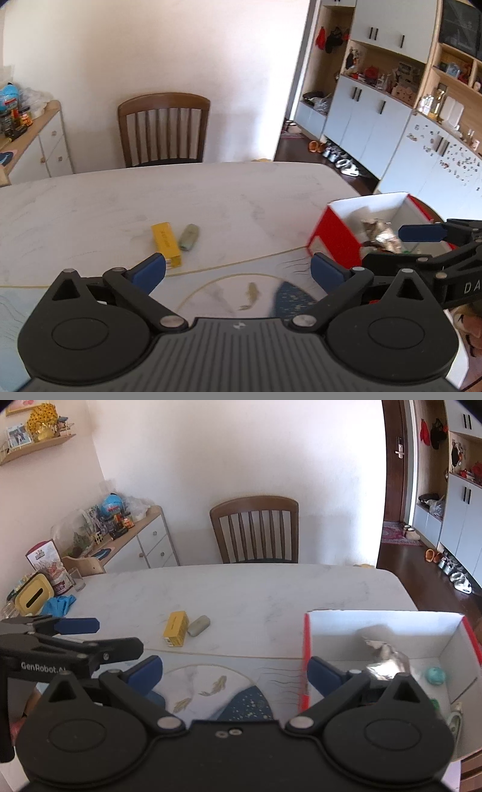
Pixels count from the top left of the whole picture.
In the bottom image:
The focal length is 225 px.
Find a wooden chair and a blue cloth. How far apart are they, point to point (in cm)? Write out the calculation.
Wooden chair: at (256, 529), depth ≈ 116.7 cm
Blue cloth: at (59, 603), depth ≈ 59.5 cm
Gap across the image ≈ 82.2 cm
Depth gap = 116.7 − 59.5 = 57.2 cm
Distance = √(gap across the image² + depth gap²) = √(82.2² + 57.2²) = 100.1 cm
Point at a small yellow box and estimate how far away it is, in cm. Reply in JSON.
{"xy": [176, 628], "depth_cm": 42.0}
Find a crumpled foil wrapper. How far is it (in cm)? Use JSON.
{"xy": [388, 661], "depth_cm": 22.7}
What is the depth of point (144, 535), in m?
1.060
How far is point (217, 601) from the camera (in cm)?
51.2
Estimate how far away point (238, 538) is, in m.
1.206
